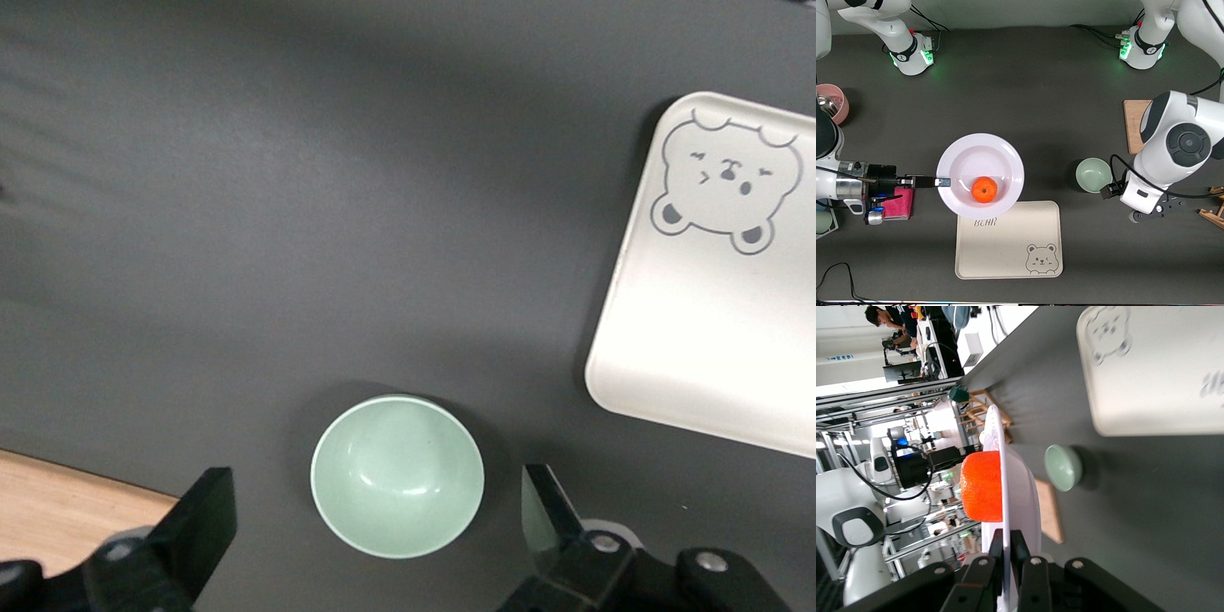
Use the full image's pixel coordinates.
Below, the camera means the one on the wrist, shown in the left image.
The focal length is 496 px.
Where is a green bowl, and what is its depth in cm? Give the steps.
Position in the image: (396, 475)
Endpoints: (337, 418), (456, 538)
Span in pixels = √((456 - 337)² + (538 - 418)²) = 169 px
Real span ≈ 13.4 cm
Distance = focal length × real span / span in pixels = 496 × 13.4 / 169 = 39.3 cm
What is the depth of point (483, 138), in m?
0.395
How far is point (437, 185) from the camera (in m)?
0.401
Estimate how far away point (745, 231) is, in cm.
40.1
